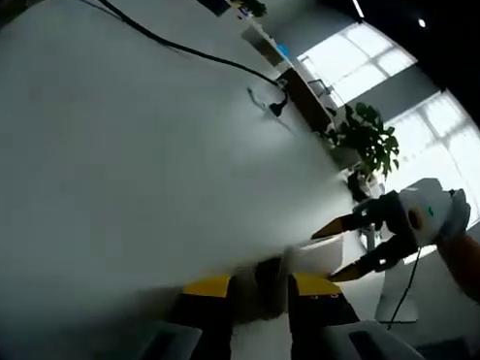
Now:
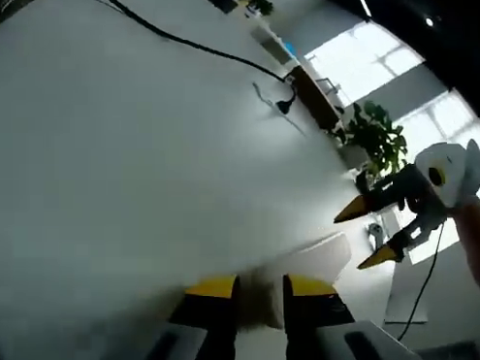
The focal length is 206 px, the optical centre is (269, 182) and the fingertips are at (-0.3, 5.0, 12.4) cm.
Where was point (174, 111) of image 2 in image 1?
[171, 116]
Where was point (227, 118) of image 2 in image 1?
[221, 122]
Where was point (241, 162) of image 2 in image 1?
[235, 164]
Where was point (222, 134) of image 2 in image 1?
[217, 137]
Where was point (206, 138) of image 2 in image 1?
[201, 141]
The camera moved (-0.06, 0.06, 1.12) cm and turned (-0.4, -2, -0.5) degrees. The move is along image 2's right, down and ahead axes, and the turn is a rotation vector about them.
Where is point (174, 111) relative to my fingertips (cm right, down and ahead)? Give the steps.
Same point in image 1: (171, 116)
Lens distortion: too large to triangulate
Estimated depth ≈ 17.9 cm
Right of the camera ≈ -9.5 cm
Down from the camera ≈ -7.0 cm
From the fingertips = (right, down, depth) − fingertips = (-9.5, -7.0, 17.9) − (-0.3, 5.0, 12.4) = (-9.2, -12.0, 5.5) cm
Would closing now pinch that exact spot? no
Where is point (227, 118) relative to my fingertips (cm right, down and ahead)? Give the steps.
Same point in image 1: (221, 122)
Lens distortion: small
Corrected for the turn = (221, 122) rotated by (0.4, 2, 0.5) degrees = (229, 121)
Disparity in y = 121 − 118 = 3 px, too small to triangulate
Estimated depth ≈ 25.8 cm
Right of the camera ≈ -5.6 cm
Down from the camera ≈ -8.3 cm
From the fingertips = (right, down, depth) − fingertips = (-5.6, -8.3, 25.8) − (-0.3, 5.0, 12.4) = (-5.3, -13.3, 13.4) cm
Would closing now pinch that exact spot? no
